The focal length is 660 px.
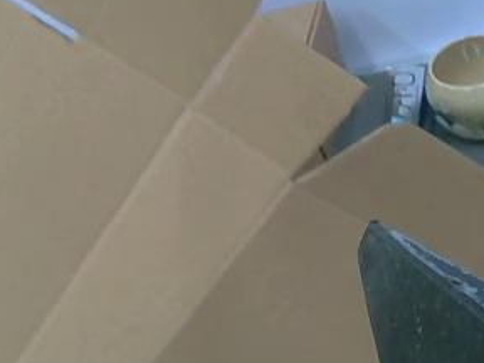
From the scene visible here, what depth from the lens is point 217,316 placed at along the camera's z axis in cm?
34.8

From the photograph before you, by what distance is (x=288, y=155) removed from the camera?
306 millimetres

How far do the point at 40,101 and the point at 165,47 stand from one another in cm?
6.5

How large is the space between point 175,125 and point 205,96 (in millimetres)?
20

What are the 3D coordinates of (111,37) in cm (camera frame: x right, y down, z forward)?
(-5.8, -6.4, 28.6)

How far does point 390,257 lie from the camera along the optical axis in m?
0.133

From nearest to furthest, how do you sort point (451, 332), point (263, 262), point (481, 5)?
point (451, 332) < point (263, 262) < point (481, 5)

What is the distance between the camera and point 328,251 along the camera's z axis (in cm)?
32.7

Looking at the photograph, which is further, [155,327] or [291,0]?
[291,0]

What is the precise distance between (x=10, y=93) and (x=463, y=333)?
0.822ft

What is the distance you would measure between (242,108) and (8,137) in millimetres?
114

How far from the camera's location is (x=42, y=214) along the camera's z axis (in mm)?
328

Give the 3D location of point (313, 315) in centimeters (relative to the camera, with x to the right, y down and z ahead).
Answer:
(3.6, 6.8, 34.6)

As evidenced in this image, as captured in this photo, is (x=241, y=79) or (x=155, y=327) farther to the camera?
(x=155, y=327)

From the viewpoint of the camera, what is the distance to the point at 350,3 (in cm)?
83.8

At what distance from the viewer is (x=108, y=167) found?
0.316 m

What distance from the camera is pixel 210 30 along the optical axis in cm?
28.3

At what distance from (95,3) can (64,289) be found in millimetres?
154

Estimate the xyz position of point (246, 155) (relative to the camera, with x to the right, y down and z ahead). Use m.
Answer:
(0.001, -0.012, 0.308)

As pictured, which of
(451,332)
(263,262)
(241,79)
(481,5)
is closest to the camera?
(451,332)

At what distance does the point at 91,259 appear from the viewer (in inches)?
13.34

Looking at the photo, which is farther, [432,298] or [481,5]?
[481,5]

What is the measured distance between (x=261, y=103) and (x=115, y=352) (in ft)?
0.540
